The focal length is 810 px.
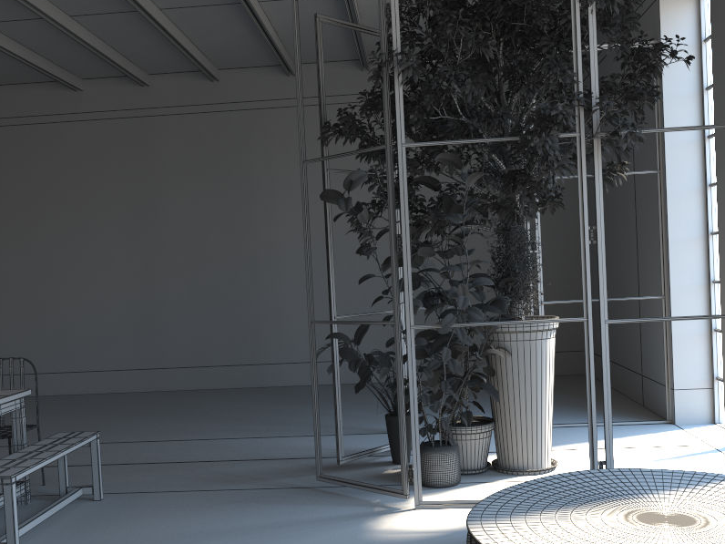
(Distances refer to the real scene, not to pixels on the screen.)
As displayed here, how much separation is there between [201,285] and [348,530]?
6853 mm

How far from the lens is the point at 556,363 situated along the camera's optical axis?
1071cm

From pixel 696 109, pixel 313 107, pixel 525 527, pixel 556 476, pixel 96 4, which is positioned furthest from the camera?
pixel 313 107

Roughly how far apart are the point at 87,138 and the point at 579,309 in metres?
7.04

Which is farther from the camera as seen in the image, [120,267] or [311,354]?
[120,267]

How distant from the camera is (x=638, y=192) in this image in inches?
316

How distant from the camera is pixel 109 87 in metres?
11.1

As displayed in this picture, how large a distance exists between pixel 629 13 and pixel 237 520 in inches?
157

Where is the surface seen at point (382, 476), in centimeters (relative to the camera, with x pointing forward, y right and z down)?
(584, 14, 149)

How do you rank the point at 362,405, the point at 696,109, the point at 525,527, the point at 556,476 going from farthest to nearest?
the point at 362,405, the point at 696,109, the point at 556,476, the point at 525,527

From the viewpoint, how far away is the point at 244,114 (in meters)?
11.0

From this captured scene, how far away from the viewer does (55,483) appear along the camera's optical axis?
6078 millimetres

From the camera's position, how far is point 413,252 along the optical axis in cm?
585

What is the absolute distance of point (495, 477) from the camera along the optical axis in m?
5.64

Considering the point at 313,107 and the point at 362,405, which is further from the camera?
the point at 313,107

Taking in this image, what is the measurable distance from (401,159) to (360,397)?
512cm

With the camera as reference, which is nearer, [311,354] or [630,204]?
[311,354]

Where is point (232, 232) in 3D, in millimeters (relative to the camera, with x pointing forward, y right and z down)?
(10980, -1764, -530)

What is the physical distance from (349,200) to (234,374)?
21.6 feet

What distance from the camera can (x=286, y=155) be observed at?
1093cm

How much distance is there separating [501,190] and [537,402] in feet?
5.12

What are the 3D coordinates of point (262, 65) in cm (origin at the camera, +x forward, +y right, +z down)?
(1088, -133, -276)

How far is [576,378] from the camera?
10336 millimetres
